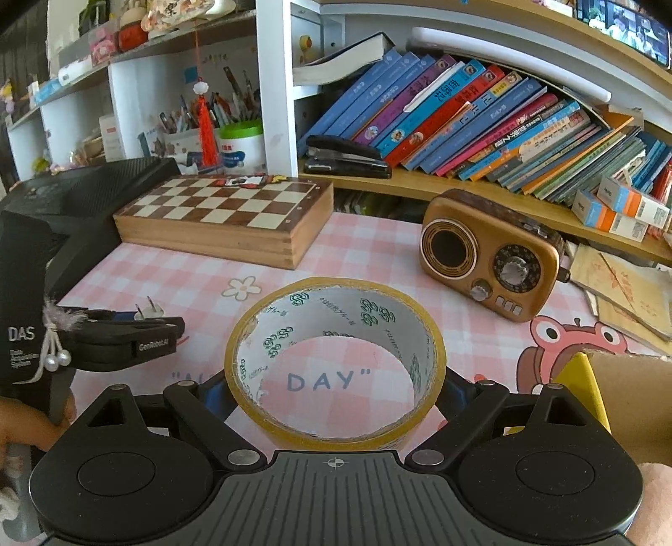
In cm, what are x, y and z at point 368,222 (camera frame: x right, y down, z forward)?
(4.0, -8.9, 40.0)

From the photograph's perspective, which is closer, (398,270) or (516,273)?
(516,273)

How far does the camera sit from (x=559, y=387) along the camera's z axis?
3.00 inches

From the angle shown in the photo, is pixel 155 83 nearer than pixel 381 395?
No

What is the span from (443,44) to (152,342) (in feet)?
1.427

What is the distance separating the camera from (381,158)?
440mm

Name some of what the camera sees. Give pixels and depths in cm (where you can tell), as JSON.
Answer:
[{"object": "desk", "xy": [378, 252], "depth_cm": 34.8}, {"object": "brown retro radio", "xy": [492, 256], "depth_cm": 24.6}, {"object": "yellow tape roll", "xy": [336, 361], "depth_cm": 23.5}, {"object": "cardboard box", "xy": [630, 399]}]

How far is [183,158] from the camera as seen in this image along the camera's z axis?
554mm

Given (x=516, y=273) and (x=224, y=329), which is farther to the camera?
(x=224, y=329)

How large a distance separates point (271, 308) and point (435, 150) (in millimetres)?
398

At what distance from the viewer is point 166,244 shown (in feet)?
1.142

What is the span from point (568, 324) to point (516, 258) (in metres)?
0.113

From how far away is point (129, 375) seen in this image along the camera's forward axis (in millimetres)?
215

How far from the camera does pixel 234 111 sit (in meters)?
0.540

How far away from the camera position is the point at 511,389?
0.686 feet

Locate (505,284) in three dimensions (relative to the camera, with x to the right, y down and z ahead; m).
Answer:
(0.146, -0.006, 0.246)

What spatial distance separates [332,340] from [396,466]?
20.0 cm

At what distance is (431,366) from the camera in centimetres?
10.6
